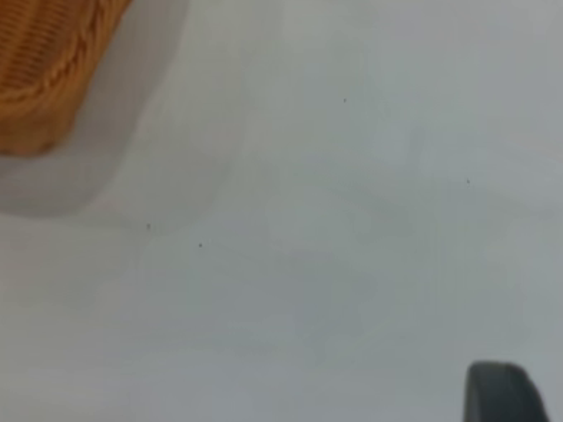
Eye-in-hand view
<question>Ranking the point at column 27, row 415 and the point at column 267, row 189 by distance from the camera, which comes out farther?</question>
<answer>Probably the point at column 267, row 189.</answer>
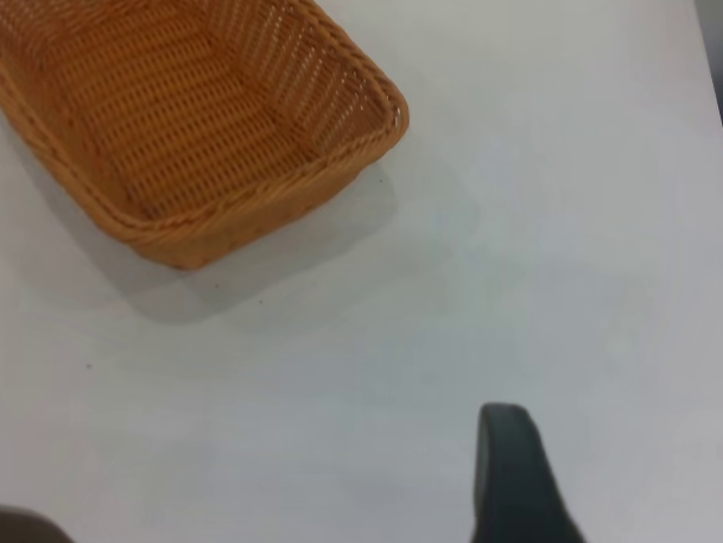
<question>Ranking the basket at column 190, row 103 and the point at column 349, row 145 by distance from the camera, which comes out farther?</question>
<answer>Probably the basket at column 190, row 103.</answer>
